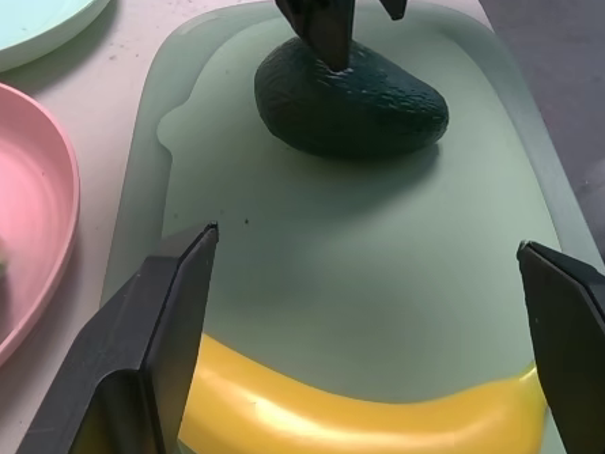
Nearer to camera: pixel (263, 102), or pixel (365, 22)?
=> pixel (263, 102)
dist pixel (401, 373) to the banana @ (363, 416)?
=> about 0.047 m
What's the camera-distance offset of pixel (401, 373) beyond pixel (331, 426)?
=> about 0.044 m
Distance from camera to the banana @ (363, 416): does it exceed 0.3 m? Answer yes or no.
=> no
